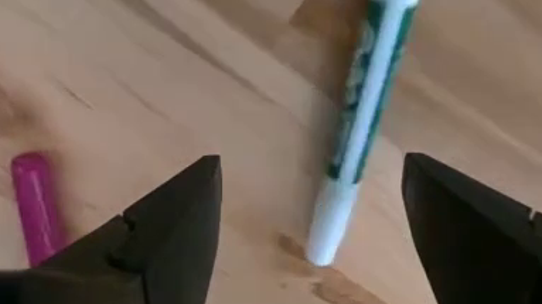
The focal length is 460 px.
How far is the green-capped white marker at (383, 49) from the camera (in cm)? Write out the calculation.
True size ≈ 1.1 cm
Endpoints: (358, 43), (401, 55)
Apparent size = √((401 - 358)² + (55 - 43)²) = 45 px
Depth = focal length × true size / apparent size = 460 × 1.1 / 45 = 11.2 cm
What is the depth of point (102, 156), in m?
0.140
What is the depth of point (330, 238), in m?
0.132
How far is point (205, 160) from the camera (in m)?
0.103
